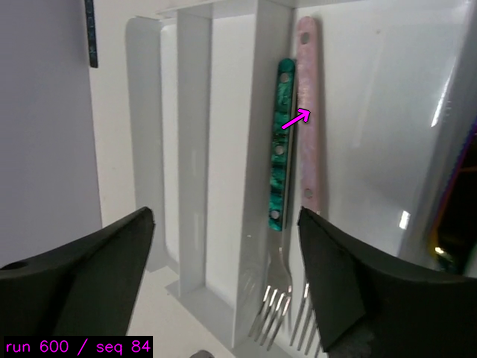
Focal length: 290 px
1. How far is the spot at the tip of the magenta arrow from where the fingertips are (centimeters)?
8.1 cm away.
